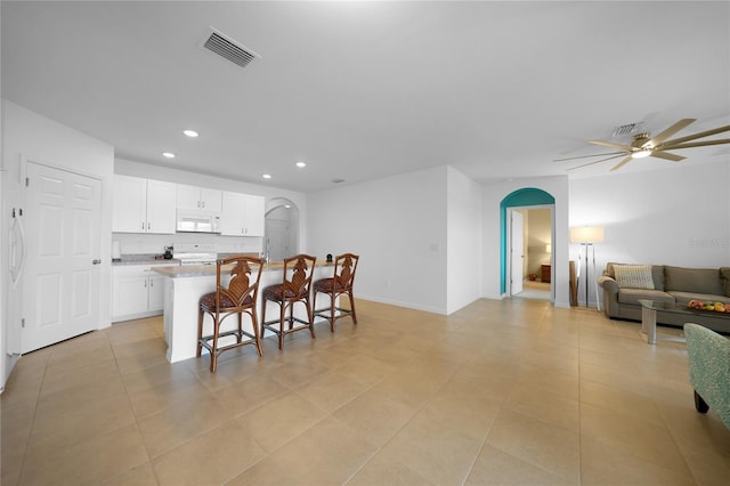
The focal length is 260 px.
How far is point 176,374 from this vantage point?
2.41m

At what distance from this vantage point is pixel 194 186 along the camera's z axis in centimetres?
507

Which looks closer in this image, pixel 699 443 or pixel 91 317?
pixel 699 443

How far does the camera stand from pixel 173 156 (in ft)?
13.9

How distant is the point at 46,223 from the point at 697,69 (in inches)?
254

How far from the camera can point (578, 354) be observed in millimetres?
2951

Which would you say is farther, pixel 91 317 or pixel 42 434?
pixel 91 317

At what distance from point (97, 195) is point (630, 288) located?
8386 millimetres

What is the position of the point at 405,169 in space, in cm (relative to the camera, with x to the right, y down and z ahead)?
(76, -139, 495)

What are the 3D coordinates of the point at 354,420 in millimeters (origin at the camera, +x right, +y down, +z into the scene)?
(-74, 1215, 1800)

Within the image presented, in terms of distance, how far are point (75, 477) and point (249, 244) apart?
5.04 metres

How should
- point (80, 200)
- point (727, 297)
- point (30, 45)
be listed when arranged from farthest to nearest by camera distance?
point (727, 297) → point (80, 200) → point (30, 45)

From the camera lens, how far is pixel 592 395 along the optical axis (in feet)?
6.99

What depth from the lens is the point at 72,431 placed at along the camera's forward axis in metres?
1.65

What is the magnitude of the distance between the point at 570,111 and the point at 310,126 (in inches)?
112

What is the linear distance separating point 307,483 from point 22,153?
14.0 feet

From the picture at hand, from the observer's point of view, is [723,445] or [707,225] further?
[707,225]

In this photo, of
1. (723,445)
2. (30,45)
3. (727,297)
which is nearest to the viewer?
(723,445)

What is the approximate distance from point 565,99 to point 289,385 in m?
3.68

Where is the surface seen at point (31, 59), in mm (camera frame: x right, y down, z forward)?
(-2589, -1420, 2039)

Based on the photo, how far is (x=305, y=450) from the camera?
153cm

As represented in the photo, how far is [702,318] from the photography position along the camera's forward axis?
372cm

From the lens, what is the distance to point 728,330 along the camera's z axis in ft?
11.8
